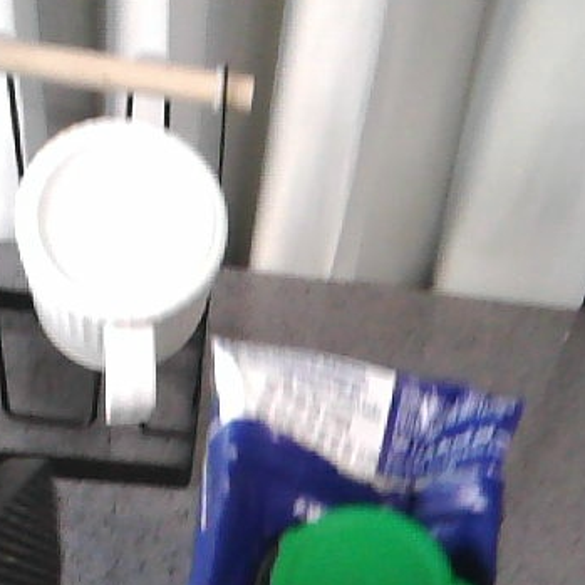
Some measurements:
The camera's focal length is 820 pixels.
[request] If someone blew on the cup from the side facing away from the middle of the photo, which way would it drift in the image, right or left?
[reply] Right
[request] Relative to the cup, is steering to the right a move toward or away from it?
[reply] Away from
